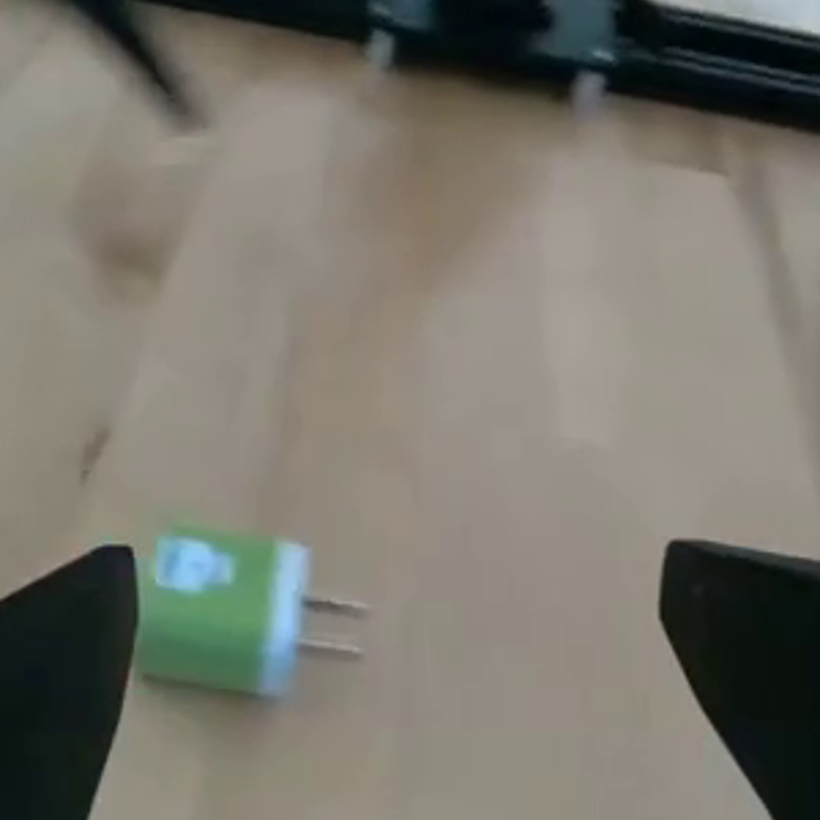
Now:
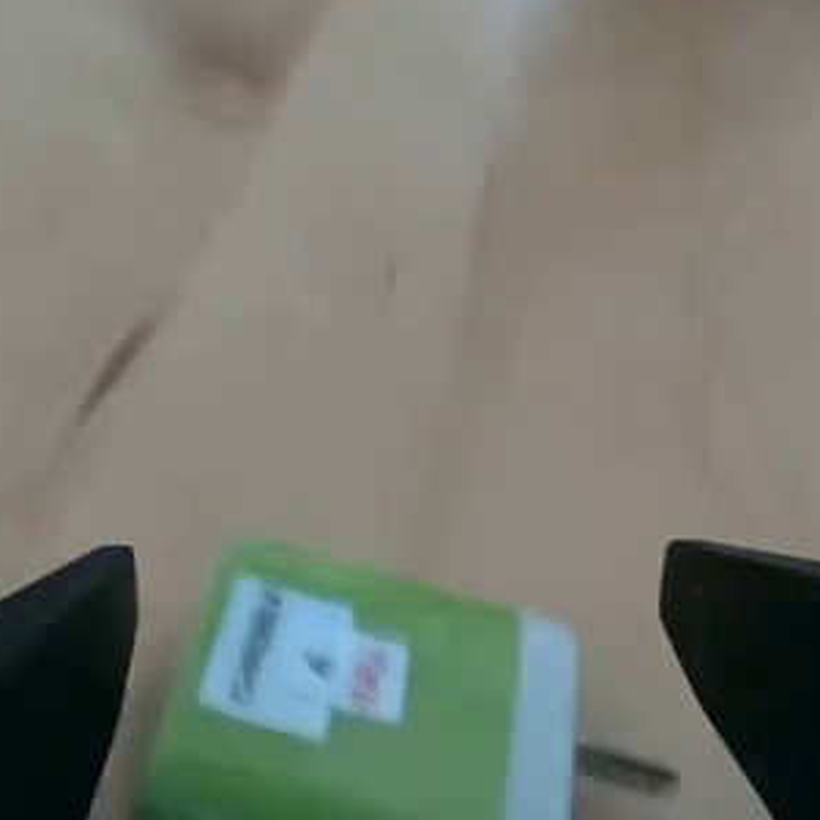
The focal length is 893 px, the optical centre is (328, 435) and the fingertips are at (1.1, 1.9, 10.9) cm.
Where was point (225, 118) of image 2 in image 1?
[132, 296]
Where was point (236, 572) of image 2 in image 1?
[162, 533]
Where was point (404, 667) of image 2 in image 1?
[234, 564]
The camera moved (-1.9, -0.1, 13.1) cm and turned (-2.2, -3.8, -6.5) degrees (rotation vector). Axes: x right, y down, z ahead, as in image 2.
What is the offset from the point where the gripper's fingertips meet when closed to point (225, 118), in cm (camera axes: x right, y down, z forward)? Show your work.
Match in image 1: (132, 296)
Lens distortion: small
Corrected for the turn = (132, 296) rotated by (2.2, 3.8, 6.5) degrees = (211, 245)
Parallax in y = 245 - 118 = 127 px
Pixels from centre = 245 - 435 = -190 px
Depth = (focal length · move down - pixels from centre · move ahead) / parallax = (893 · (-0.1) - (-190) · 13.1) / 127 = (-89.3 - (-2489)) / 127 = 2399.7 / 127 = 18.9 cm
Right of the camera = (x - centre x) · depth / focal length = (225 - 328) · 18.9 / 893 = -2.2 cm
Down from the camera = (y - centre y) · depth / focal length = (118 - 435) · 18.9 / 893 = -6.7 cm
Offset = (right, down, depth) - fingertips = (-2.2, -6.7, 18.9) - (1.1, 1.9, 10.9) = (-3.3, -8.6, 8.0) cm
If I closed now, would that point be between the fingertips? no
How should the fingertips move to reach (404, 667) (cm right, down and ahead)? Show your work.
Match in image 1: (234, 564)
Lens distortion: small
Corrected for the turn = (234, 564) rotated by (2.2, 3.8, 6.5) degrees = (282, 521)
Parallax in y = 521 - 667 = -146 px
Pixels from centre = 521 - 435 = 86 px
Depth = (focal length · move down - pixels from centre · move ahead) / parallax = (893 · (-0.1) - 86 · 13.1) / (-146) = (-89.3 - 1126.6) / (-146) = -1215.9 / (-146) = 8.3 cm
Right of the camera = (x - centre x) · depth / focal length = (404 - 328) · 8.3 / 893 = 0.7 cm
Down from the camera = (y - centre y) · depth / focal length = (667 - 435) · 8.3 / 893 = 2.2 cm
Offset = (right, down, depth) - fingertips = (0.7, 2.2, 8.3) - (1.1, 1.9, 10.9) = (-0.4, 0.3, -2.6) cm
If I closed now, would that point be between the fingertips? maybe
